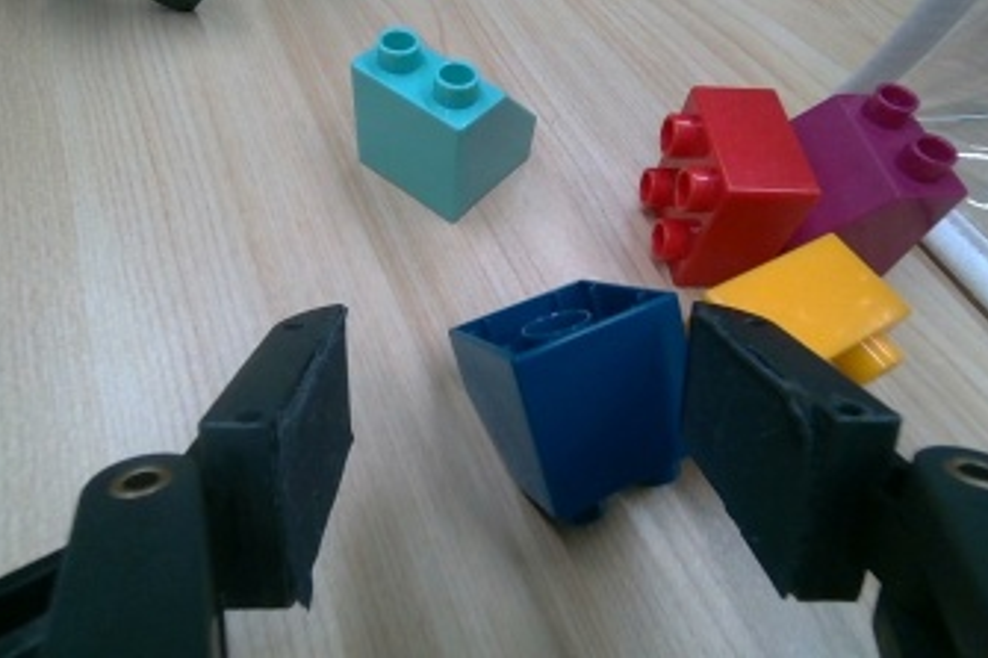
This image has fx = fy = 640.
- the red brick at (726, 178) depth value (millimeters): 123
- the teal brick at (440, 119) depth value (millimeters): 131
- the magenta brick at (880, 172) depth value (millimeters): 132
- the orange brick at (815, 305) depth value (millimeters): 108
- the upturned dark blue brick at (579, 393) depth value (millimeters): 103
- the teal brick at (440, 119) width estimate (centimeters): 4.4
